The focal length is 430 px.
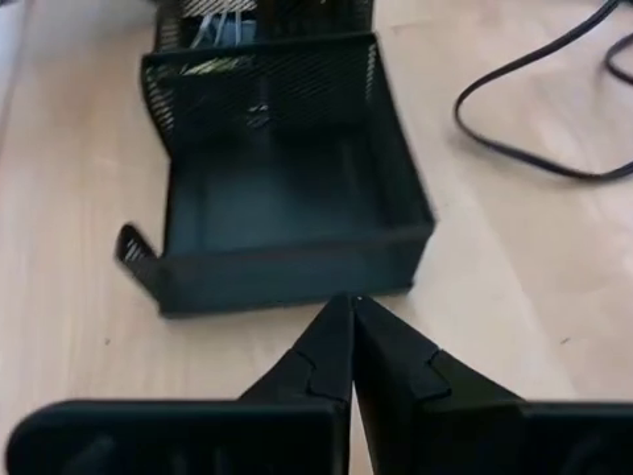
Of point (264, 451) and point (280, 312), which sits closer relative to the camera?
point (264, 451)

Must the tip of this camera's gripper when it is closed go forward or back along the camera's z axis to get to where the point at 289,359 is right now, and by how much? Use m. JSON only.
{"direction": "back", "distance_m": 0.039}

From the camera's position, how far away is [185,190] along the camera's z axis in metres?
0.21

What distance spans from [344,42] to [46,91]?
0.18 meters

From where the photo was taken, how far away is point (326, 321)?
87 mm

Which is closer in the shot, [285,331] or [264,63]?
[285,331]

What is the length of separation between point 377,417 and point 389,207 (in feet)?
0.42

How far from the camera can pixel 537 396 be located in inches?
6.33

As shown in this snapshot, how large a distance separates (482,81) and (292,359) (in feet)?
0.68

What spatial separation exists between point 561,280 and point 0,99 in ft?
1.03

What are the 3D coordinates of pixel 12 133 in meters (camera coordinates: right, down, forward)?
(-0.170, -0.058, 0.232)

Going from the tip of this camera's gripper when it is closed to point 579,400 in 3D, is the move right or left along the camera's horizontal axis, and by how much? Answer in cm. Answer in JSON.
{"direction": "right", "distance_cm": 9.0}

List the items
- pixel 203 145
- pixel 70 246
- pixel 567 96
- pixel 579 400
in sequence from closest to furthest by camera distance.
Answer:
pixel 579 400, pixel 70 246, pixel 203 145, pixel 567 96

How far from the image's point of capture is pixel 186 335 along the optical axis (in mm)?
174

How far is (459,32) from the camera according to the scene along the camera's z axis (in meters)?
0.27

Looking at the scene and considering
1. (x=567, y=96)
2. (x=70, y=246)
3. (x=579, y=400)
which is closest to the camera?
(x=579, y=400)

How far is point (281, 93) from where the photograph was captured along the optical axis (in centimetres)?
20.7

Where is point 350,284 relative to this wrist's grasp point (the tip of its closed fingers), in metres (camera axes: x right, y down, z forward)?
(0.006, 0.000, 0.063)

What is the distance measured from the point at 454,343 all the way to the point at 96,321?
14.8cm

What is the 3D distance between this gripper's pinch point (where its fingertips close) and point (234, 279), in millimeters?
65

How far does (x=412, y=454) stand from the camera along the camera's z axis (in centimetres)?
6.0

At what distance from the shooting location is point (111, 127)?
9.21 inches

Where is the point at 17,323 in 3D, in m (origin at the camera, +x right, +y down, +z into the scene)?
(-0.127, 0.037, 0.176)

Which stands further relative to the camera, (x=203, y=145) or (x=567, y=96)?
(x=567, y=96)

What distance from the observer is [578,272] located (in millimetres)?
186

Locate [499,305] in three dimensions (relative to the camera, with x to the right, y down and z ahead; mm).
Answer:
(76, 28, 179)

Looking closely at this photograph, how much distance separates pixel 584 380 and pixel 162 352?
16.4 cm
